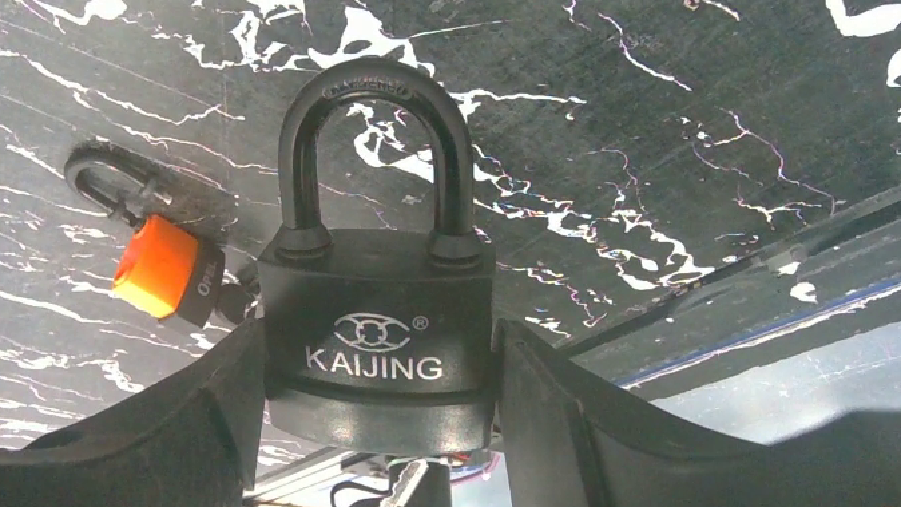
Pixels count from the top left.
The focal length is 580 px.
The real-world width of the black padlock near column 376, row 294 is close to 5cm.
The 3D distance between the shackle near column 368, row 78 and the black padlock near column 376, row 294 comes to 4cm.
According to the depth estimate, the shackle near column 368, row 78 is 11cm from the camera.
